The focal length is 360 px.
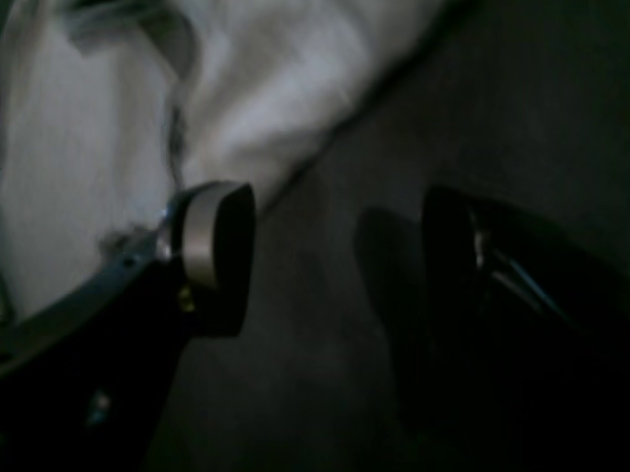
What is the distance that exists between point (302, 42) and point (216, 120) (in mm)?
75

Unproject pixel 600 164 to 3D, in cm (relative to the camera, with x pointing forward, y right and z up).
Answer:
(10.5, 8.7, 2.2)

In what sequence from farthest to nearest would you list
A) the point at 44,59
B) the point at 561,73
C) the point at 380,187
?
1. the point at 44,59
2. the point at 380,187
3. the point at 561,73

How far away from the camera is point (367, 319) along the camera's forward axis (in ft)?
0.536

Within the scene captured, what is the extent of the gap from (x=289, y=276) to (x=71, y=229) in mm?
315

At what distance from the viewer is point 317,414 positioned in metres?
0.188

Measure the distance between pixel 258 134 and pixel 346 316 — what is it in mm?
108

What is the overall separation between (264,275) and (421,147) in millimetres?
112

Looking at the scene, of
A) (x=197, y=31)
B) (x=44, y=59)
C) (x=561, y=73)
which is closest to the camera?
(x=561, y=73)

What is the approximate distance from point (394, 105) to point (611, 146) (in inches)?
2.98

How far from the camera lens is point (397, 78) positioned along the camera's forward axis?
0.472 feet

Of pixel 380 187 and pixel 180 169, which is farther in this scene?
pixel 180 169

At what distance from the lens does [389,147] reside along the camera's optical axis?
0.489 ft

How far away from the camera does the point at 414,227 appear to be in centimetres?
14.5

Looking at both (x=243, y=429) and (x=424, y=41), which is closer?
(x=424, y=41)

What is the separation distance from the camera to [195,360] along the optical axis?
0.261 m

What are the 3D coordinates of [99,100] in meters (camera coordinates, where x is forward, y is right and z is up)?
(0.319, -0.185, 0.117)

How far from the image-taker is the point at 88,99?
0.332 metres

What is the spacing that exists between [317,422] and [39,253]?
460 mm

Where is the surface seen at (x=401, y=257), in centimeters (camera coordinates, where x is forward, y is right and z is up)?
(15.0, 3.7, -0.9)

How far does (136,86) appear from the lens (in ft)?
0.905

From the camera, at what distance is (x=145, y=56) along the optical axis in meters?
0.263

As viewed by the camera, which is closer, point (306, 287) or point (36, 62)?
point (306, 287)
